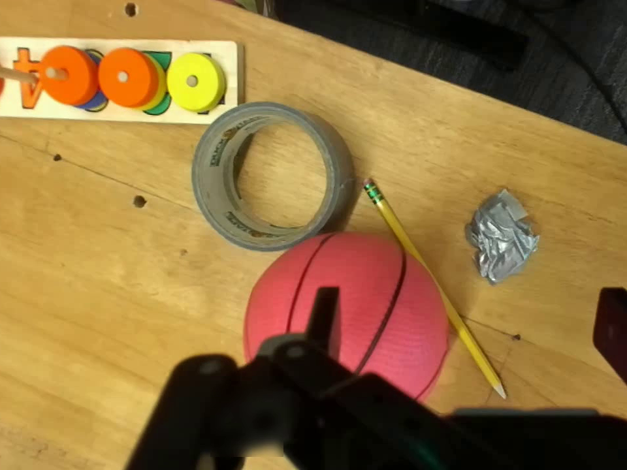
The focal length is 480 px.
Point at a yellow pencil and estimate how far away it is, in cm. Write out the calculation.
Position in the image: (369, 187)
Opposite edges: (366, 180), (505, 397)
Apparent span = sqrt((505 - 366)^2 + (397 - 180)^2) = 258 px
Physical span ≈ 18.1 cm
Depth = focal length * physical span / apparent span = 480 * 18.1 / 258 = 33.7 cm
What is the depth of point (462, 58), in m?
1.165
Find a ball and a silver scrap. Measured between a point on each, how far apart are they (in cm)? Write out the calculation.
Ball: at (393, 318), depth ≈ 23.7 cm
Silver scrap: at (500, 235), depth ≈ 30.3 cm
Offset across the image ≈ 8.1 cm
Depth offset = 30.3 - 23.7 = 6.6 cm
Distance = sqrt(offset across the image^2 + depth offset^2) = sqrt(8.1^2 + 6.6^2) = 10.4 cm
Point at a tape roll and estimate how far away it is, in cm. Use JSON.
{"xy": [254, 234], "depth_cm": 30.9}
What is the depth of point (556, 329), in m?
0.330
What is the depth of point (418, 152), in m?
0.321
